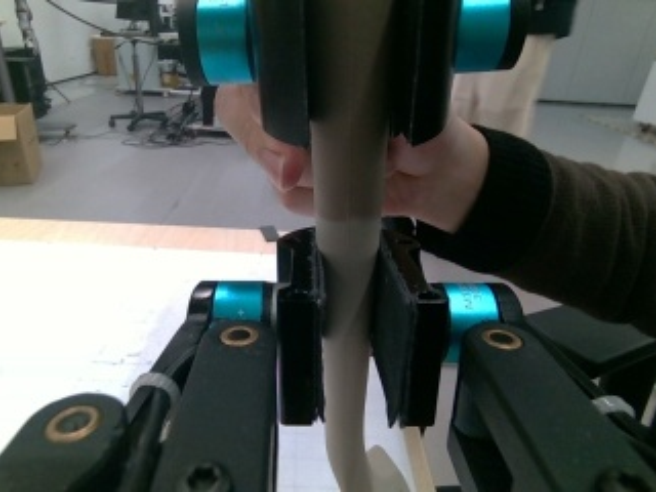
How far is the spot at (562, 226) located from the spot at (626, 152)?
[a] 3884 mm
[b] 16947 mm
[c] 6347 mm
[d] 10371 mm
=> a
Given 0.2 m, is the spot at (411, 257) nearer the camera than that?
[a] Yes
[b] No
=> a
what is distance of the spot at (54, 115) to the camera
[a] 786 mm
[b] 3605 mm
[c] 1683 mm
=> b
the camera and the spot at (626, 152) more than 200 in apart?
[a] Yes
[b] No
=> b
